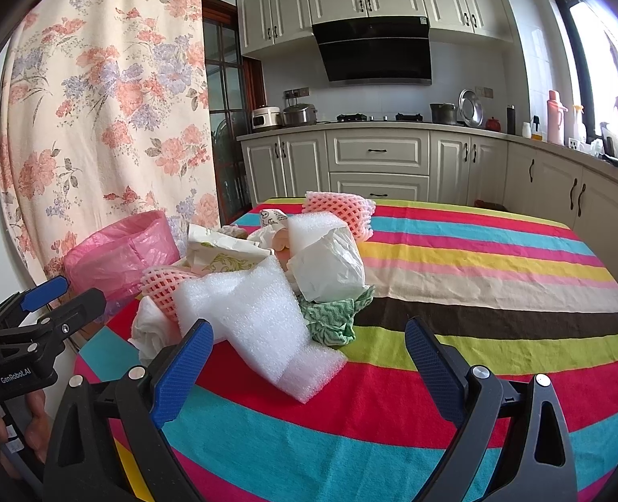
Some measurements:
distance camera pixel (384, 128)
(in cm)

Approximately 149.1 centimeters.

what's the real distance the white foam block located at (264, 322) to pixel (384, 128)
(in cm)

Approximately 168.6 centimeters.

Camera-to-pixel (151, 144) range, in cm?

Approximately 52.3 centimeters.

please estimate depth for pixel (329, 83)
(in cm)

Approximately 189.4 centimeters.

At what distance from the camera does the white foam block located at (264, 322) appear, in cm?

Approximately 16.5 centimeters.

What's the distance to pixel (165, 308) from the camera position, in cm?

Approximately 21.5 centimeters.

